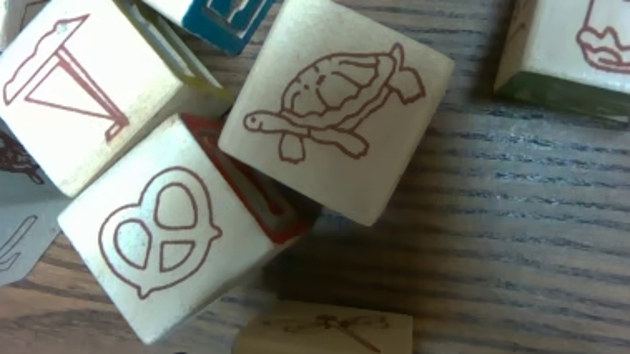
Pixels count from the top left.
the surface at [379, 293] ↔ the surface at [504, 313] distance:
26 millimetres
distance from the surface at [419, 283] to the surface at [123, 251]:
61 millimetres
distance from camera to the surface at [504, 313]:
112 millimetres
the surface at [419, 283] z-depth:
115 millimetres
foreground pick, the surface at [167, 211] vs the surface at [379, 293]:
The surface at [167, 211]
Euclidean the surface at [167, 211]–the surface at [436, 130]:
58 millimetres
